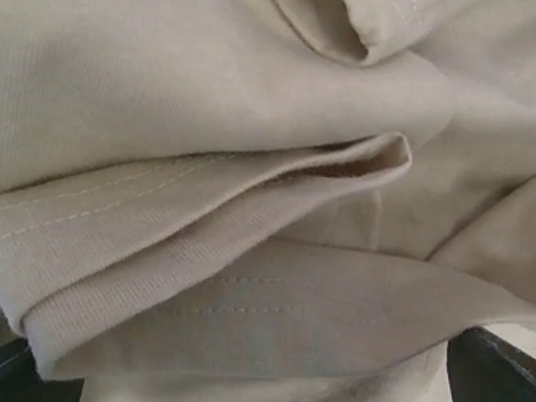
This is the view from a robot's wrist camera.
How far left or right should I steer the arm to line up with the tan cloth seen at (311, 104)? 0.4 in right.
Compute the distance along the gripper's forward axis from the finger tips to the tan cloth. Roughly 0.9 in.
